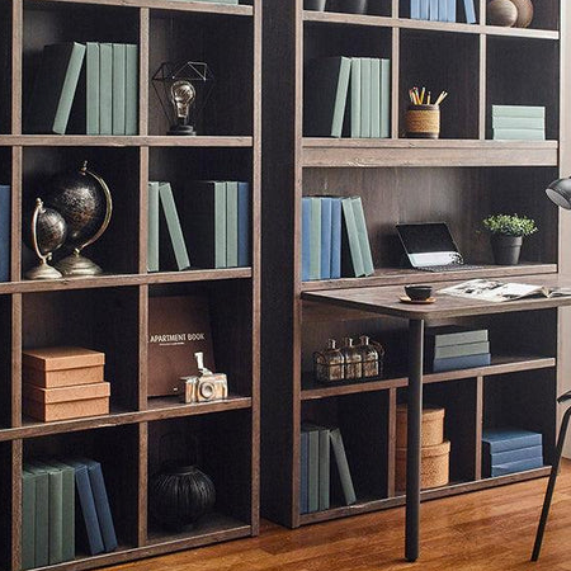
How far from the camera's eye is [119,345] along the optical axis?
13.1 feet

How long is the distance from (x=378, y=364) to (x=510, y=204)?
39.8 inches

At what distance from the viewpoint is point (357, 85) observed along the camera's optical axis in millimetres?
4310

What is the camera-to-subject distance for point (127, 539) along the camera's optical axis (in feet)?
13.1

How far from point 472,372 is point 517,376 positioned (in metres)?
0.53

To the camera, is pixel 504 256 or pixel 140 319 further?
pixel 504 256

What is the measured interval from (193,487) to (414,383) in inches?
30.6

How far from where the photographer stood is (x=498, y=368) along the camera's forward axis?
4.71 meters

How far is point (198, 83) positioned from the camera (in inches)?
167

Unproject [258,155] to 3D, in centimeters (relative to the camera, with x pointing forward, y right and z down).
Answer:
(407, -9, -43)

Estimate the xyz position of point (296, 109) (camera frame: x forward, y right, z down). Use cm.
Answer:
(415, 4, -59)

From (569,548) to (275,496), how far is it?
3.25ft

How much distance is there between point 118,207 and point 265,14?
0.89 m

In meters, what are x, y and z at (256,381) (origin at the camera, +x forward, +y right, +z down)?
(4.14, -0.09, 0.32)

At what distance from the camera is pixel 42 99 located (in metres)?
3.75

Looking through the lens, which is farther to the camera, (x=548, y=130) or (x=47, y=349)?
(x=548, y=130)

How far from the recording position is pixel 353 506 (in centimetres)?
442

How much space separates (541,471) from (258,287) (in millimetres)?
1554

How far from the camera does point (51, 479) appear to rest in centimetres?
378

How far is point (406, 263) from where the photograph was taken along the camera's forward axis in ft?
15.6
